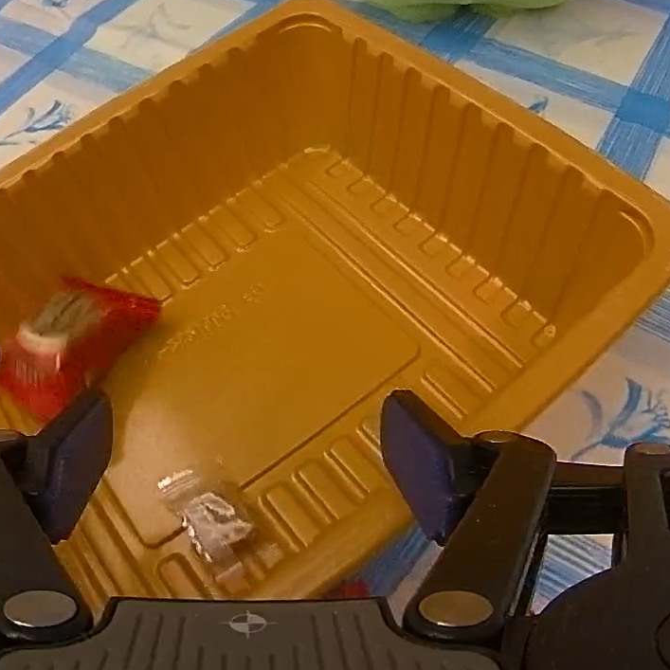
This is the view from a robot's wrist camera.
Question: In which direction, right or left, would the red snack travel across the frame if it were brought toward the middle?
1: left 2: right
Answer: 2

Question: Suppose you trimmed away the right half of the picture. Would most of the red snack remain?
1: yes 2: no
Answer: 1

